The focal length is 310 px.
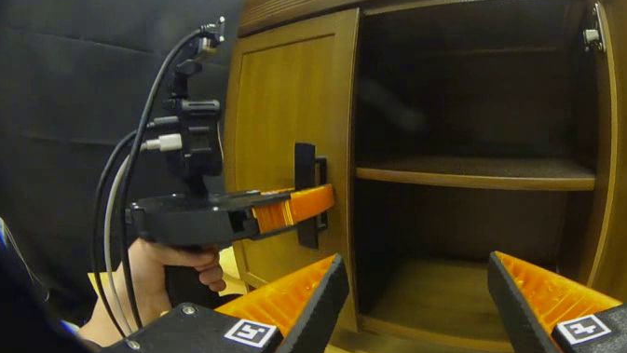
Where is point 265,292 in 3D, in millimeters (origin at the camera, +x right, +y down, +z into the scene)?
(-25, 57, 121)

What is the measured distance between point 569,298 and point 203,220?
19.9cm

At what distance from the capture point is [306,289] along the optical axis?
128 mm

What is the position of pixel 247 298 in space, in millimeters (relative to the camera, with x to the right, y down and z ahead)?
(-32, 58, 115)

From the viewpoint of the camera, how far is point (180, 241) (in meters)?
0.187

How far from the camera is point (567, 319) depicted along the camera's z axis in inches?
2.55

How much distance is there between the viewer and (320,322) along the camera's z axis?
113 mm

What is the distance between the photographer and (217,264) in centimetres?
24.6

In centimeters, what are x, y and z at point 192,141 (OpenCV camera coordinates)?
(-8.5, -2.3, 19.4)

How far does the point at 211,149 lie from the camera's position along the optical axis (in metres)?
0.205

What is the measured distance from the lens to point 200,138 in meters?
0.198

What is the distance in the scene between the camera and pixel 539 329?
0.220ft

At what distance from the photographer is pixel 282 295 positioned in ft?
0.395
